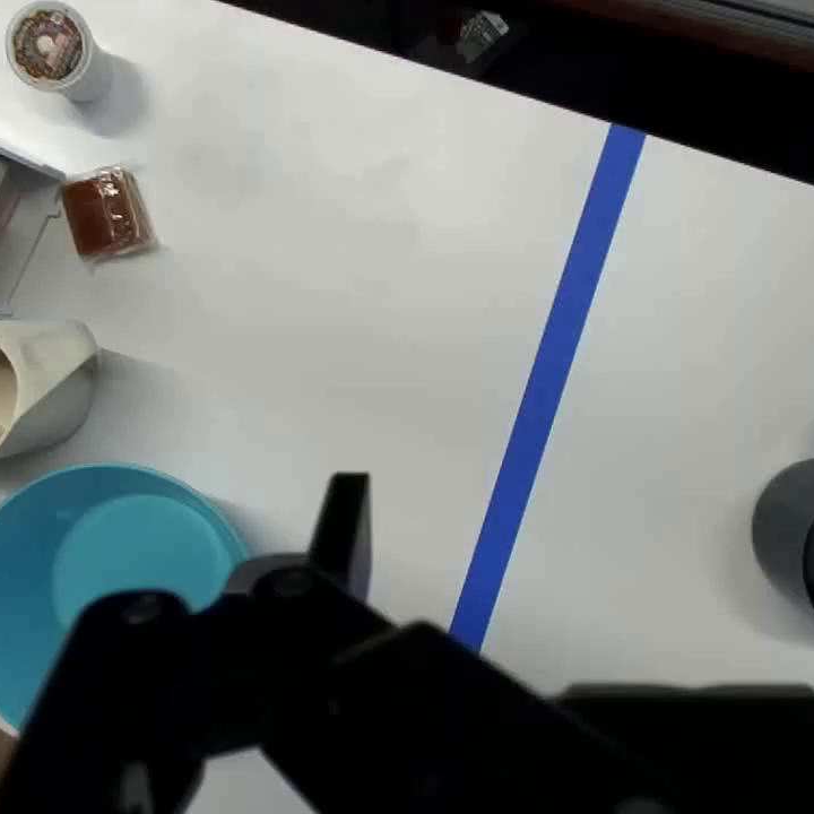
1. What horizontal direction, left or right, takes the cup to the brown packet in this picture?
left
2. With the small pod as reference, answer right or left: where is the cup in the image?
right
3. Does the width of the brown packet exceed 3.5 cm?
yep
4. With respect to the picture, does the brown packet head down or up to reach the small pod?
up
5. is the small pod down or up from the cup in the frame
up
